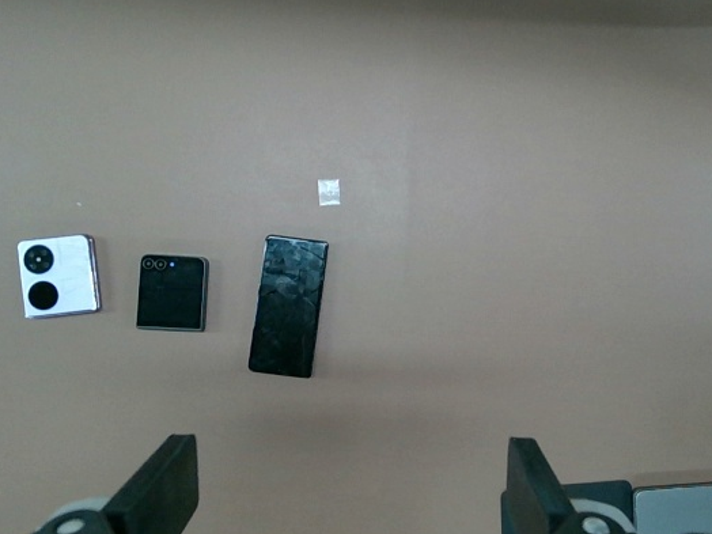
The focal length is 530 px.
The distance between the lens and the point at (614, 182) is 0.616 m.
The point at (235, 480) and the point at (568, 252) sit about 0.473 m from each other.
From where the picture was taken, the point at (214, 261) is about 0.612 m away.
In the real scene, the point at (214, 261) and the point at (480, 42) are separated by 0.403 m, point to point.
